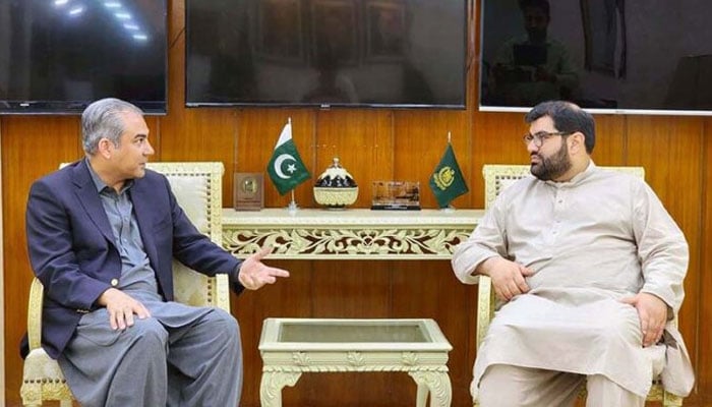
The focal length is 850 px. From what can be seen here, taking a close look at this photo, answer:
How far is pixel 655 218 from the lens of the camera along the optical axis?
2.77 metres

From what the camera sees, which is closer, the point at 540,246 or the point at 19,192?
the point at 540,246

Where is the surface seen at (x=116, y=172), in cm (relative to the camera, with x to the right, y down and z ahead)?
(-76, -10, 269)

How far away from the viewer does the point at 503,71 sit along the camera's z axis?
11.5ft

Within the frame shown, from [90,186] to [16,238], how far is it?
42.3 inches

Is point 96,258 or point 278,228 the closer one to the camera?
point 96,258

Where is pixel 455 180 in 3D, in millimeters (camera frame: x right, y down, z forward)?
(399, -92, 3420)

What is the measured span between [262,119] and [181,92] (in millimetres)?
356

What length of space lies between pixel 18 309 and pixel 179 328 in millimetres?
1327

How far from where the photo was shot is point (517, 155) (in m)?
3.63

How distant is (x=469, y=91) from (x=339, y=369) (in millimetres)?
1413

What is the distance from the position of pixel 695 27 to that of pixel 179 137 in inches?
86.0

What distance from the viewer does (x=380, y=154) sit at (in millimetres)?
3607

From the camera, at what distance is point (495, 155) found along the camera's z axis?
11.9 feet

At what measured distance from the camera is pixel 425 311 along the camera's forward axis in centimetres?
368

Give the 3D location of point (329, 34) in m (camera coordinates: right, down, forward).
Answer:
(-0.11, -0.69, 3.46)

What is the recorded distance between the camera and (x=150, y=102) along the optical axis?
3408 mm

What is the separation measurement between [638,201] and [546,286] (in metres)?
0.42

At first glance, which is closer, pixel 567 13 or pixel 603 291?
pixel 603 291

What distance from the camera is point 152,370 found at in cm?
240

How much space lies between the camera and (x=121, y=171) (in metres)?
2.68
